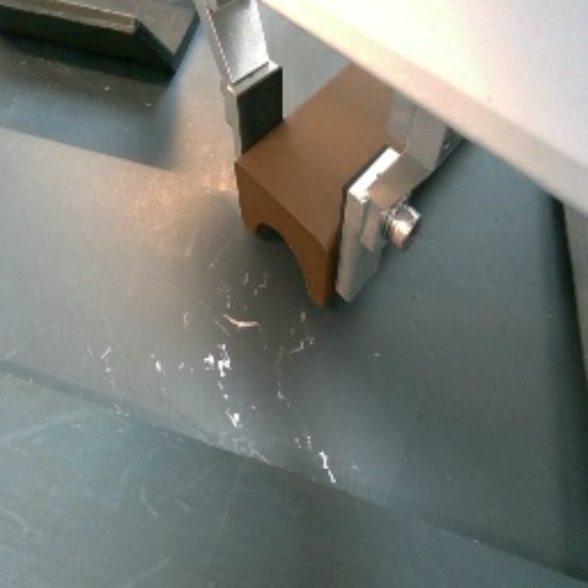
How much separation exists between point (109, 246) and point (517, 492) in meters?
0.178

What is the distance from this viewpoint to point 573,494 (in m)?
0.124

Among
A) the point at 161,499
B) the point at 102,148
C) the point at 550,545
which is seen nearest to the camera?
the point at 161,499

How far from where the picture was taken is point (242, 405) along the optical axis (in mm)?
135

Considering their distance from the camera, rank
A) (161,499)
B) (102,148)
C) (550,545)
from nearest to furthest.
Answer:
(161,499), (550,545), (102,148)

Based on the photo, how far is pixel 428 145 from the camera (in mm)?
98

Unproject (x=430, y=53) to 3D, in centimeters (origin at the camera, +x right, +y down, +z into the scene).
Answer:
(2.8, -3.5, 6.9)

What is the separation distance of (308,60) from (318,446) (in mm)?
166

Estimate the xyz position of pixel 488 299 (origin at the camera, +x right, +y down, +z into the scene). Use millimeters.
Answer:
(86, 2, 153)

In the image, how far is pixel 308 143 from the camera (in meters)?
0.140

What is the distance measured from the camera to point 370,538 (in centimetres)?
10.2

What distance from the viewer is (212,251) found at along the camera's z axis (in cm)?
16.0

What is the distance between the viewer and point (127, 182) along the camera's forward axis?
6.86 inches

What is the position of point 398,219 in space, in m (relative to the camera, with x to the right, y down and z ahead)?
(0.032, -0.016, 0.102)

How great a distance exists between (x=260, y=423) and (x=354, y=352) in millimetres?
43

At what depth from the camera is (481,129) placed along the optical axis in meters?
0.067

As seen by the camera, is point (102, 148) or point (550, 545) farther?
point (102, 148)

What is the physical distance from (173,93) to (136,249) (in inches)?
3.13

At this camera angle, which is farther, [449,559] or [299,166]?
[299,166]

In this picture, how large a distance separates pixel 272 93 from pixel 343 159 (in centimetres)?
3.4

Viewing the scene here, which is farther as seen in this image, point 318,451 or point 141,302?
point 141,302

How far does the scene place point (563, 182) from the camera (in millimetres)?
61

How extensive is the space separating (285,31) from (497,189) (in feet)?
0.466
